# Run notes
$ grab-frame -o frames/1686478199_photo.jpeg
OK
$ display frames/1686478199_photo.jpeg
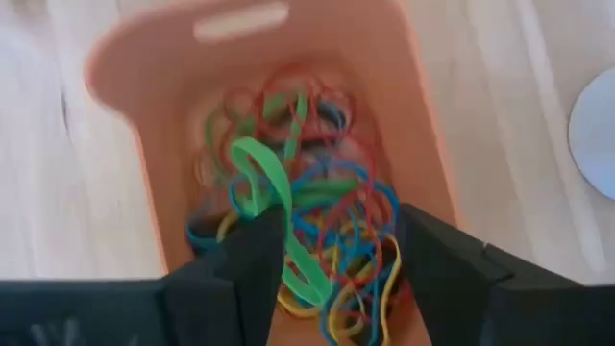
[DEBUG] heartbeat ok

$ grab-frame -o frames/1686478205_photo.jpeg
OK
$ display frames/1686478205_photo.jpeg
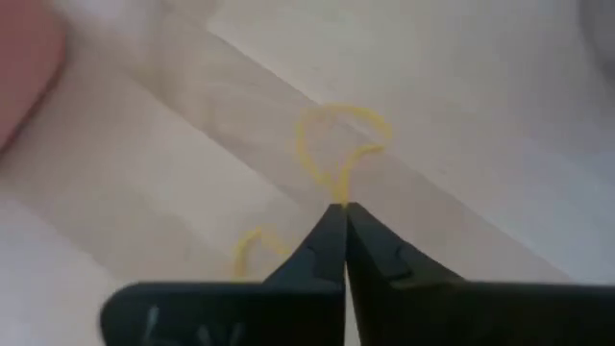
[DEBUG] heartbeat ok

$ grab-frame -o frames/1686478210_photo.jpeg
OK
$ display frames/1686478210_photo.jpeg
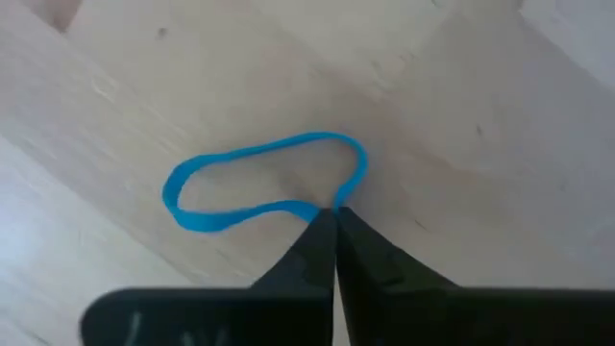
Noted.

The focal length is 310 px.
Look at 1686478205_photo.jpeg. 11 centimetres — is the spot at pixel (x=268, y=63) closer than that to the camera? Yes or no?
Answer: no
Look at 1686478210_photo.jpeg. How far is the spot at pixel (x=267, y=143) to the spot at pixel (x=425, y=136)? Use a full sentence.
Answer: The straight-line distance between the spot at pixel (x=267, y=143) and the spot at pixel (x=425, y=136) is 5.1 centimetres.
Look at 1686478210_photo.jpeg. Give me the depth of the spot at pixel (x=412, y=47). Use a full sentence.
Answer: Along the camera's viewing axis, the spot at pixel (x=412, y=47) is 9.4 centimetres out.
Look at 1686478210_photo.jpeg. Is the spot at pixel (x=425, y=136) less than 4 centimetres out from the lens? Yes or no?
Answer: no
